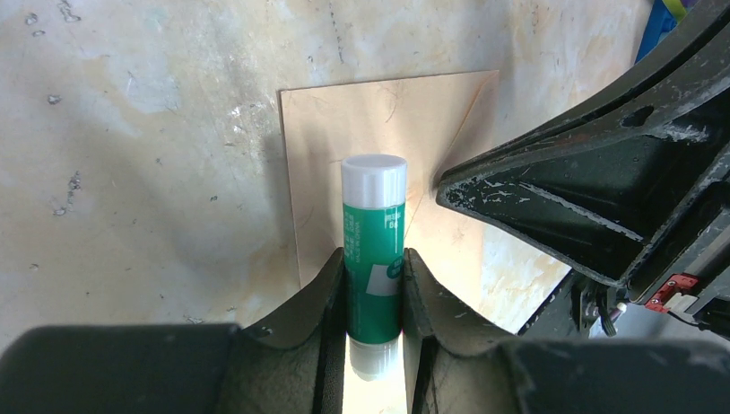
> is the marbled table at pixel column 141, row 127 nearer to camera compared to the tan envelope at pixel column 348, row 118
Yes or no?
Yes.
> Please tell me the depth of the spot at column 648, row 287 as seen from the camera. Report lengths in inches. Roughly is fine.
Around 5 in.
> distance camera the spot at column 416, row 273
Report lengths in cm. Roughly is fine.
Around 12 cm.
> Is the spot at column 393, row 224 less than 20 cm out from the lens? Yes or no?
Yes.
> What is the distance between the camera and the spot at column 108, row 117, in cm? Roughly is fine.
Around 10 cm.
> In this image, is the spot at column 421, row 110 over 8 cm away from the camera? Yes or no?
Yes.
